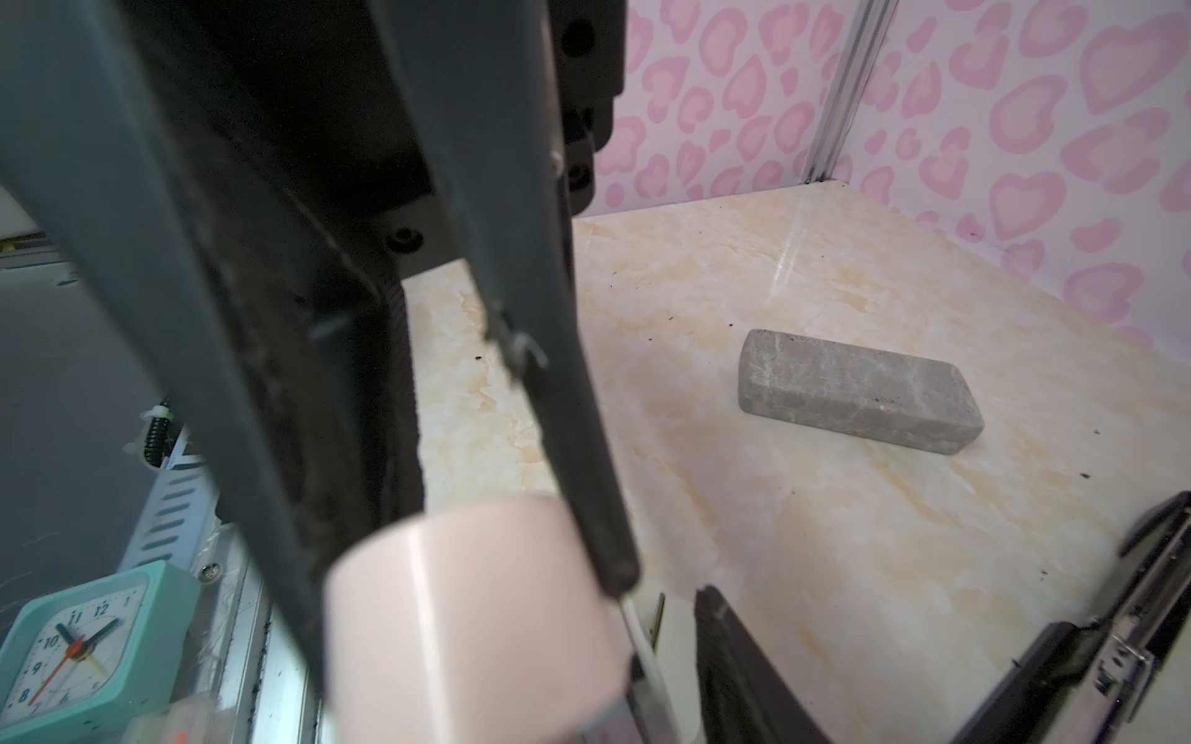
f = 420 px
What distance is there between the grey speckled block at <845, 389> and the small teal clock at <126, 613>?
They're about 43.7 cm apart.
Find the true width of the grey speckled block at <845, 389>.
My estimate is 6.9 cm.
